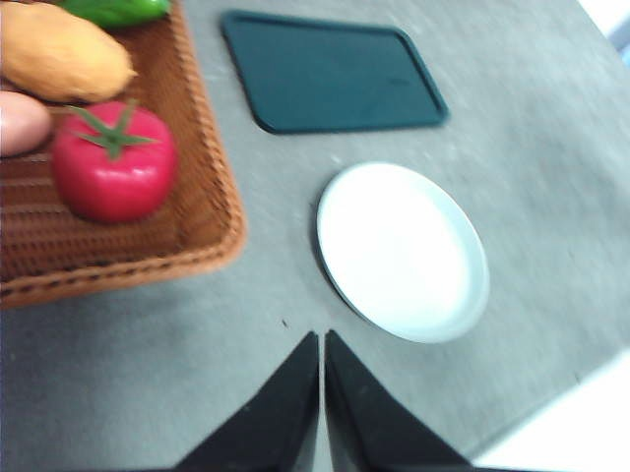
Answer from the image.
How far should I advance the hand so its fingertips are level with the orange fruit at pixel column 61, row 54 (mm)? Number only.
234

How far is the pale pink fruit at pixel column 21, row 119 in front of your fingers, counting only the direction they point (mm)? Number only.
205

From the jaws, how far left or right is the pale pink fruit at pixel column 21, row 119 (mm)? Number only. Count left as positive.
203

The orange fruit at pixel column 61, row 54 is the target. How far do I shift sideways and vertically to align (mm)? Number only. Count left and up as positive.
[184, 81]

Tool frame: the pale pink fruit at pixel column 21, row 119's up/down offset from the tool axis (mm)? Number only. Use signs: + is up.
39

